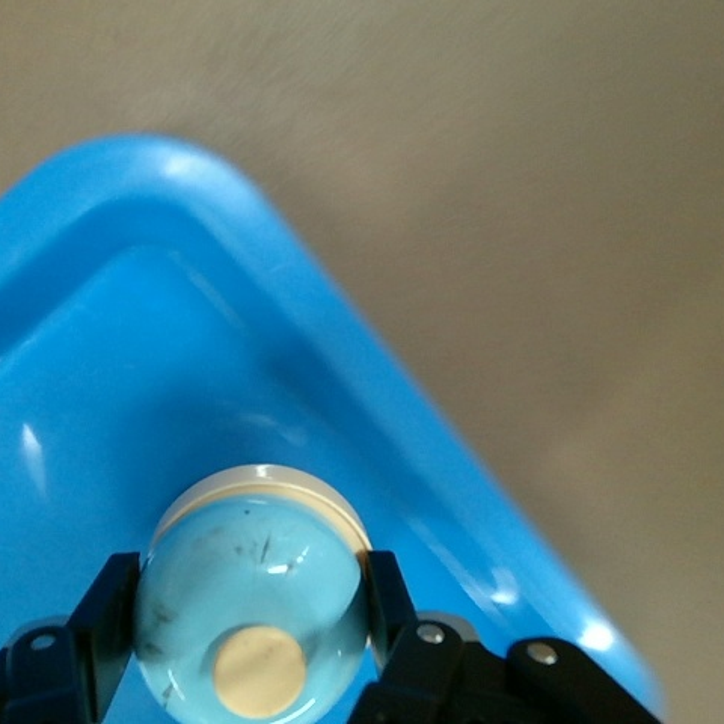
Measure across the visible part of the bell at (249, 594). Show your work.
Actual span ≈ 5.3 cm
Edges: (136, 594), (365, 594)
Span in pixels = 365 − 136 = 229 px
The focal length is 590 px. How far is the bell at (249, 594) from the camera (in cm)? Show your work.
Depth = focal length × actual span ÷ span in pixels = 590 × 5.3 ÷ 229 = 13.7 cm
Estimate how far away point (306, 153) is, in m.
0.17
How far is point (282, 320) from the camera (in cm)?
15.0
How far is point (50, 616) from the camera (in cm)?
17.5
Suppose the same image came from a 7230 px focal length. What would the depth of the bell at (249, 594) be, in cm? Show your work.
Depth = focal length × actual span ÷ span in pixels = 7230 × 5.3 ÷ 229 = 167.3 cm
